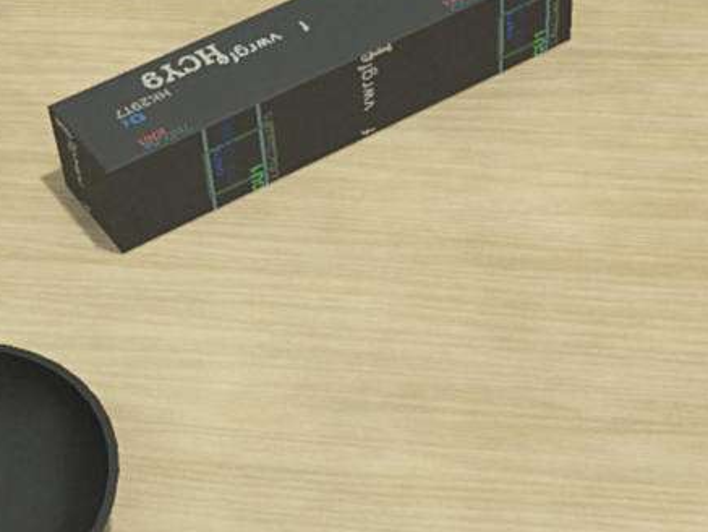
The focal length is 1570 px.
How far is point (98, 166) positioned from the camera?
1.692 feet

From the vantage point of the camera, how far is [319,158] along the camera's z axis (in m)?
0.567

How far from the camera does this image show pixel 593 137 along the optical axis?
0.569 metres

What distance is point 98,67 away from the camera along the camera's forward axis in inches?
24.25

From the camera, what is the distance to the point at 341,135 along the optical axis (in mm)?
566

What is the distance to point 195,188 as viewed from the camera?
0.539 metres

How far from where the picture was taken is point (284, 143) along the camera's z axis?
55.2cm

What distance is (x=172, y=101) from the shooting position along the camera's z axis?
0.536 m
